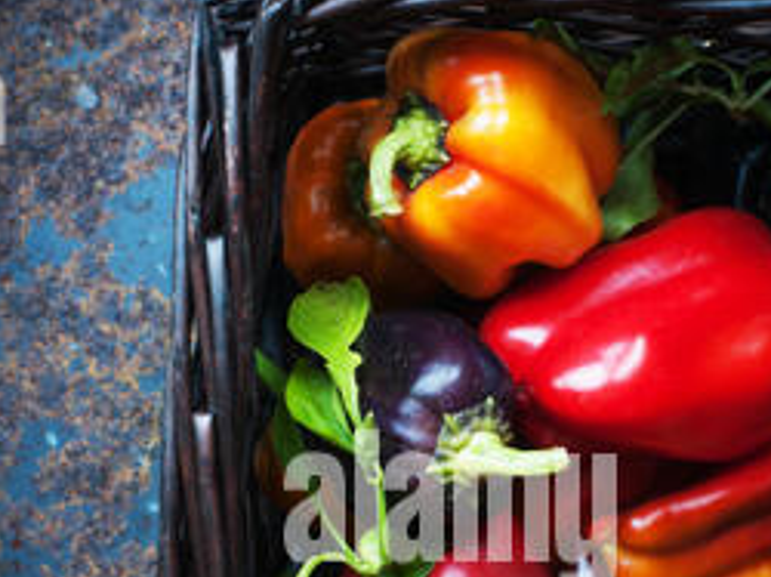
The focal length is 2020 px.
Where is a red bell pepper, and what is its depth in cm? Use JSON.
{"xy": [667, 340], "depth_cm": 60.7}
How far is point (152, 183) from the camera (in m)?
0.71
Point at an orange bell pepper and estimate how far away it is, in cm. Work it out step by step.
Position in the image: (488, 155)
Edges: (461, 29), (513, 273)
Apparent size = √((513 - 461)² + (273 - 29)²) = 249 px
Physical size ≈ 7.5 cm
Depth = focal length · physical size / apparent size = 2020 · 7.5 / 249 = 60.8 cm
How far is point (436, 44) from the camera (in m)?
0.60
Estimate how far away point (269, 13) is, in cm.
57.0
